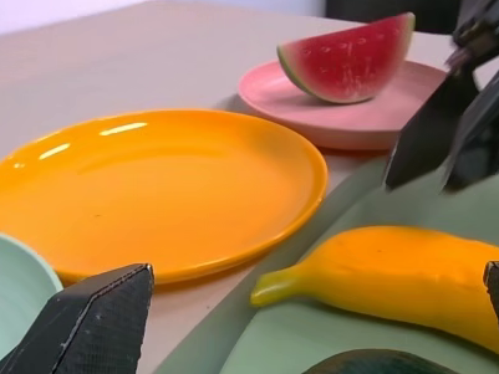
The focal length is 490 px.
[request] The red watermelon wedge would end up on which side, left or right, if the picture were turned through 360°?
[reply] Right.
[request] Would the red watermelon wedge have to move leftward in the picture to reach its centre?
[reply] Yes.
